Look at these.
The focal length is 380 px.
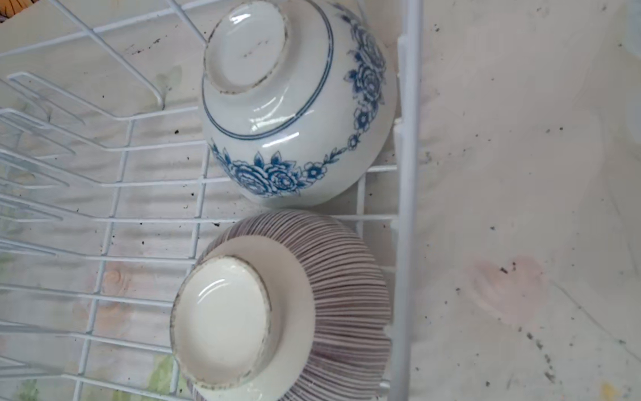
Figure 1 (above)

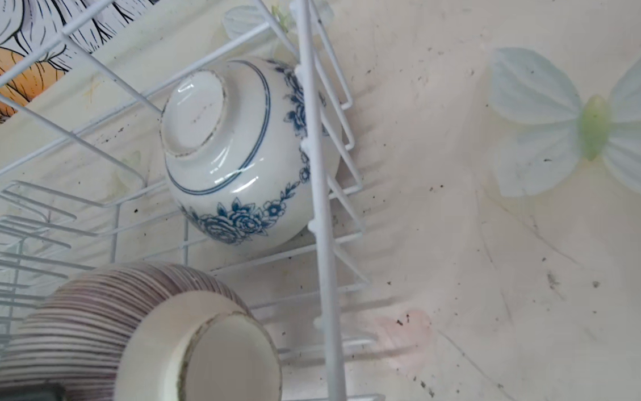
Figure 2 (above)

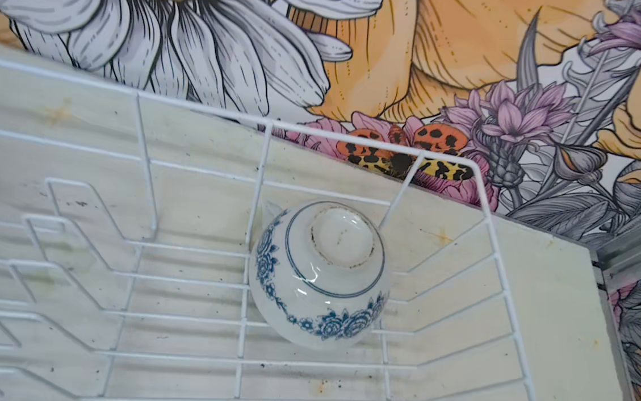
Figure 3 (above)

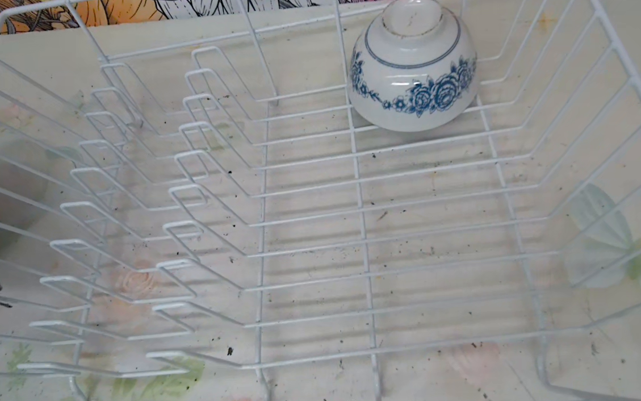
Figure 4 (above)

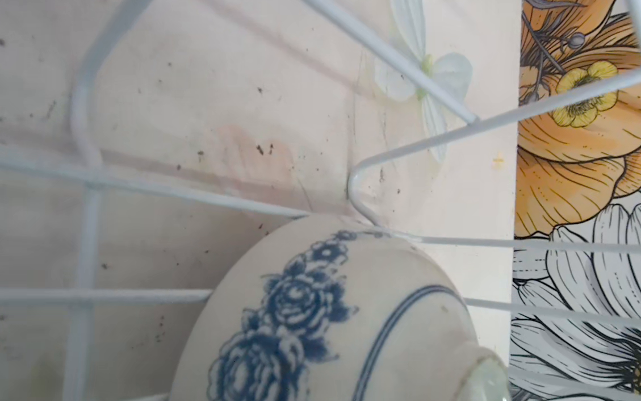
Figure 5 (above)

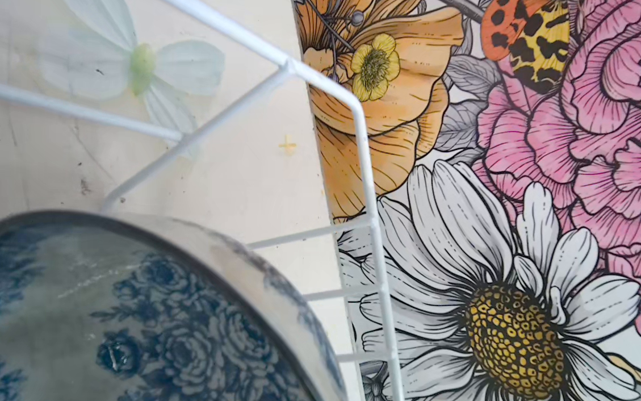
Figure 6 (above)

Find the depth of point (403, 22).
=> Approximately 0.395 m
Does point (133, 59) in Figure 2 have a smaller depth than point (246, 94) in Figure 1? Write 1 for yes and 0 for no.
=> 0
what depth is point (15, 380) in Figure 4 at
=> Approximately 0.320 m
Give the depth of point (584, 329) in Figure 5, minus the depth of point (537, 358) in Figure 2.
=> 0.193 m
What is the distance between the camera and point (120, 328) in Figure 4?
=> Approximately 0.322 m
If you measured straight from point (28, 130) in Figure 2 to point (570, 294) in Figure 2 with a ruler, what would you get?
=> Approximately 0.594 m
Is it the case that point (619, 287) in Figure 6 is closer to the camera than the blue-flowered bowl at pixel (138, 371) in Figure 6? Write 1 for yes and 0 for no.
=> 0
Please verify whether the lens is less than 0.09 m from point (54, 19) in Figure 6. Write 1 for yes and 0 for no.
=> 0
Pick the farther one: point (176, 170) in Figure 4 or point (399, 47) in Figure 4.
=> Point (176, 170) in Figure 4
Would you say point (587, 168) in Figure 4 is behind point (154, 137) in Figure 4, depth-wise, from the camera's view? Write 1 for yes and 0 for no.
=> 0
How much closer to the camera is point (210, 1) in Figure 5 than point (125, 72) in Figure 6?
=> 0.074 m
